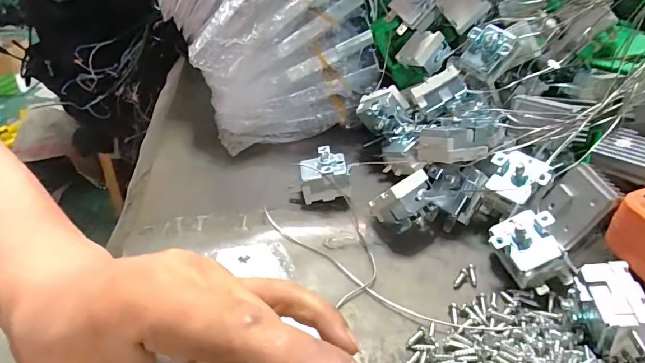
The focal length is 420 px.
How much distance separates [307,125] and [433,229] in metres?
0.163

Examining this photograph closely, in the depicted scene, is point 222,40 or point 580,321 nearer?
point 580,321

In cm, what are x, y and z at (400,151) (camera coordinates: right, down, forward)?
(5.7, -2.2, 30.7)

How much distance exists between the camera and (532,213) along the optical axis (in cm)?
25.0

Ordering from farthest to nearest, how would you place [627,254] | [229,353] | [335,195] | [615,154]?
[335,195] → [615,154] → [627,254] → [229,353]

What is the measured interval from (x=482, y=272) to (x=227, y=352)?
0.188m

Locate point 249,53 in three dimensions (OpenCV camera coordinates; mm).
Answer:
(-60, -105, 344)

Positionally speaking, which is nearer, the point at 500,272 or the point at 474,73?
the point at 500,272

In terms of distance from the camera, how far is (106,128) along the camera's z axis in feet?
3.482

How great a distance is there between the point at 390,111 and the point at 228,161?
0.471ft

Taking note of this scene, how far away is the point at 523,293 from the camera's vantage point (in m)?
0.244

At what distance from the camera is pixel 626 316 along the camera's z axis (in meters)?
0.193

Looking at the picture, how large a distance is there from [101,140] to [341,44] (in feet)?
3.012

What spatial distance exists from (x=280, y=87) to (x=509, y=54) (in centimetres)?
18.9

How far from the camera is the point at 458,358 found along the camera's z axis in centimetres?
21.0

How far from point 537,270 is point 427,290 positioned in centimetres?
6.2

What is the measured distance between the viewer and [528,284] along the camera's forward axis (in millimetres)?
245

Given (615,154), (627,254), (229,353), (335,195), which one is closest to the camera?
(229,353)

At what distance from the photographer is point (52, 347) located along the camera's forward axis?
5.43 inches

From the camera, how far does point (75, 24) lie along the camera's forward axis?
88.3 centimetres

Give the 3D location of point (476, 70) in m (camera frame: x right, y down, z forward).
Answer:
(0.118, -0.085, 0.323)

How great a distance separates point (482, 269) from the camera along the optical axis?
0.856 feet

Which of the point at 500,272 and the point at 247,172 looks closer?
the point at 500,272
